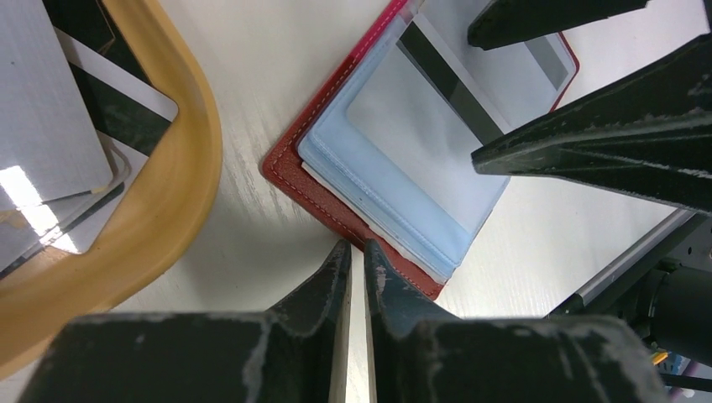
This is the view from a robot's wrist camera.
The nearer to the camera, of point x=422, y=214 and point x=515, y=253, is point x=422, y=214.
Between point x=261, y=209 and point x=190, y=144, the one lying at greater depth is point x=261, y=209.
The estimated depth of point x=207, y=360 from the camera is 31 mm.
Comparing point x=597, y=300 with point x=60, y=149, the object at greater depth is point x=597, y=300.
